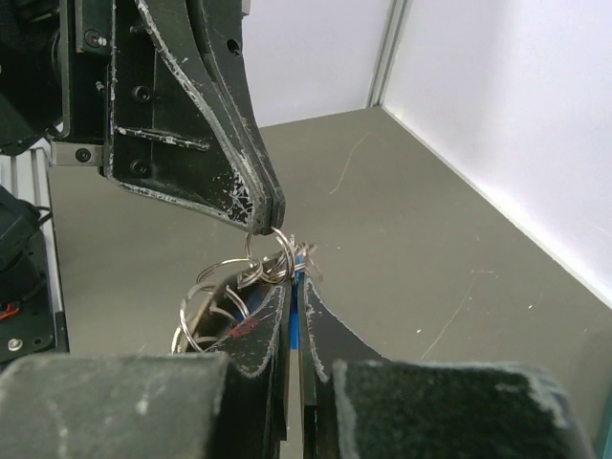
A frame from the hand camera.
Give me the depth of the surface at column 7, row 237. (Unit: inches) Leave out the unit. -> 15
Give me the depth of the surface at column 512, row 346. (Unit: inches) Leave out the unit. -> 20
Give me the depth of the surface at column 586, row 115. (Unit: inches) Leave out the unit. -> 21
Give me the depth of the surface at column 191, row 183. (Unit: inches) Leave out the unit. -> 6
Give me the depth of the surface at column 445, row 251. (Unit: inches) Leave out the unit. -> 24
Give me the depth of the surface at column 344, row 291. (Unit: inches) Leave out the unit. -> 21
